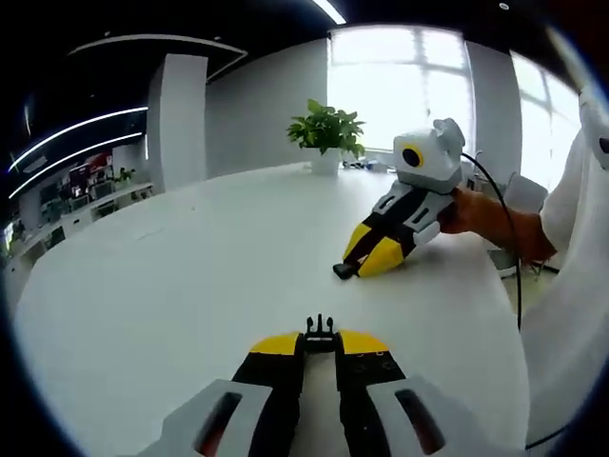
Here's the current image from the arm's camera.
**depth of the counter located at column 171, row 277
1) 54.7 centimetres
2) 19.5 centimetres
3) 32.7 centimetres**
2

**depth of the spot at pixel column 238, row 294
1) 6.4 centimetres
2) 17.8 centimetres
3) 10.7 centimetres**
2

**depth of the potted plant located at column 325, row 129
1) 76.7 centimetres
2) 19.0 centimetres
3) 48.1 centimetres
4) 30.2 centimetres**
1

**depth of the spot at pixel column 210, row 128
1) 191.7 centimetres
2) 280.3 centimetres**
2

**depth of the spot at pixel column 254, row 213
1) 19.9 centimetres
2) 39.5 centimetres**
2

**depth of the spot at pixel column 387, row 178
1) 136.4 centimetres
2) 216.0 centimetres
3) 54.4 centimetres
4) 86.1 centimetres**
4

